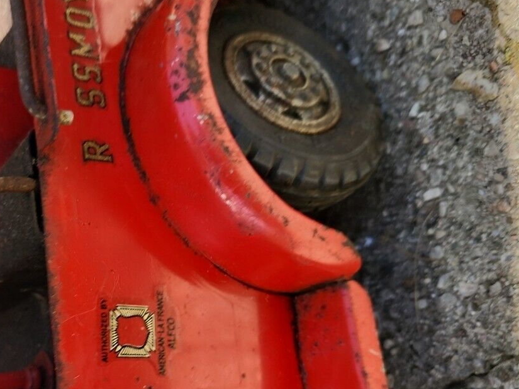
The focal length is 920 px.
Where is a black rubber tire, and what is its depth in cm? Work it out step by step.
Location: (288, 149)
Endpoints: (226, 5), (349, 194)
Size in pixels = sqrt((349 - 226)**2 + (194 - 5)**2) = 225 px
True size ~ 6.2 cm
Distance from the camera = focal length * true size / size in pixels = 920 * 6.2 / 225 = 25.4 cm
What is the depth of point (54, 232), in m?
0.229
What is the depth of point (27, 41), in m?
0.238
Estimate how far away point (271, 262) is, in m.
0.244
